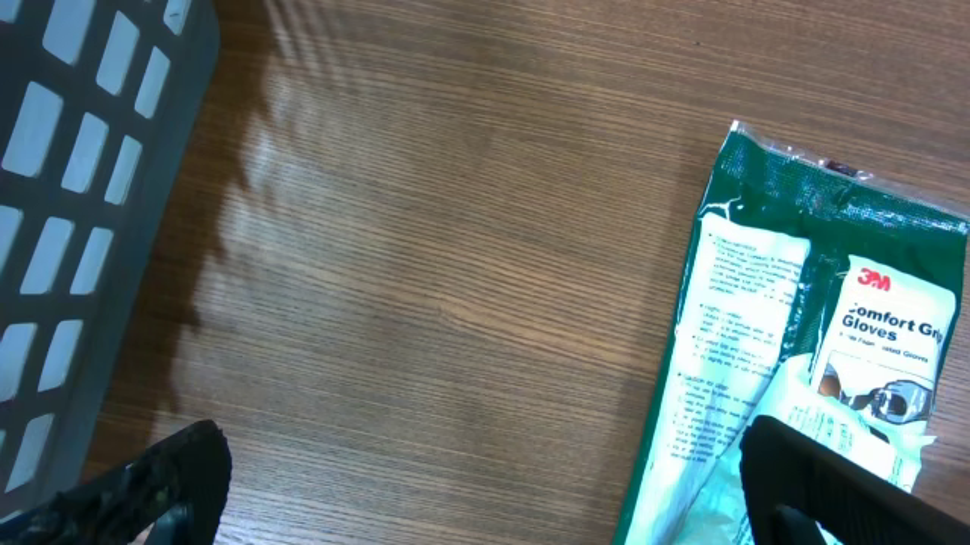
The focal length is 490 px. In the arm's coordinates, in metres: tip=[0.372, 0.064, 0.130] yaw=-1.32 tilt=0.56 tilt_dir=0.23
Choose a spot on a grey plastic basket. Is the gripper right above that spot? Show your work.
Grey plastic basket: at (106, 59)
Spot straight below the gripper: (480, 374)
Error right in the picture ≈ -0.127 m
Error up in the picture ≈ 0.112 m
Picture right, in the arm's axes = (cos(yaw), sin(yaw)) = (cos(-1.32), sin(-1.32)) = (0.248, -0.969)
Picture up, in the arm's axes = (-sin(yaw), cos(yaw)) = (0.969, 0.248)
Move = error right × picture right + error up × picture up = -0.127 × (0.248, -0.969) + 0.112 × (0.969, 0.248) = (0.077, 0.151) m
Goal = tip + move = (0.372, 0.064) + (0.077, 0.151) = (0.449, 0.215) m
Distance to move = √(0.077² + 0.151²) = 0.169 m
Lined up (within 0.02 m)? 0.169 ≥ 0.02, so no
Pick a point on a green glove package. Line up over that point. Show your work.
Green glove package: at (823, 282)
Spot straight below the gripper: (480, 374)
Error right in the picture ≈ 0.162 m
Error up in the picture ≈ 0.045 m
Picture right, in the arm's axes = (cos(yaw), sin(yaw)) = (cos(-1.32), sin(-1.32)) = (0.248, -0.969)
Picture up, in the arm's axes = (-sin(yaw), cos(yaw)) = (0.969, 0.248)
Move = error right × picture right + error up × picture up = 0.162 × (0.248, -0.969) + 0.045 × (0.969, 0.248) = (0.084, -0.146) m
Goal = tip + move = (0.372, 0.064) + (0.084, -0.146) = (0.456, -0.082) m
Distance to move = √(0.084² + (-0.146)²) = 0.168 m
Already lined up (within 0.02 m)? 0.168 ≥ 0.02, so no
